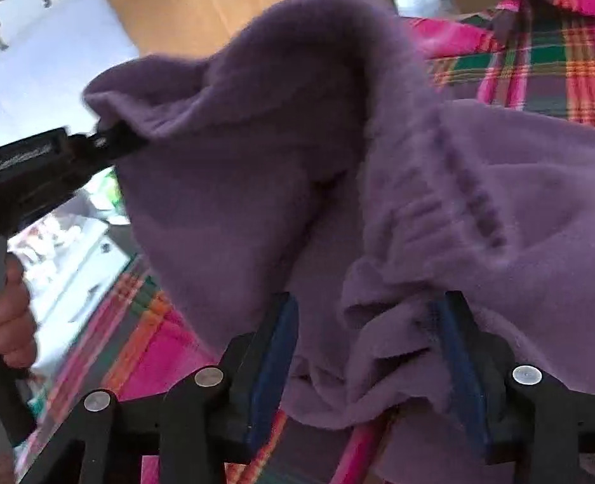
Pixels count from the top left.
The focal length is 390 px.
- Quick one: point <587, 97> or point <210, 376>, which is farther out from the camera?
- I think point <587, 97>.
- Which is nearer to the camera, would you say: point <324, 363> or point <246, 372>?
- I'd say point <246, 372>.
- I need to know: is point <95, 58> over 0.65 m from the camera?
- yes
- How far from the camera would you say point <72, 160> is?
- Looks like 0.193 m.
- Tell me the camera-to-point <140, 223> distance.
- Maybe 0.212 m.
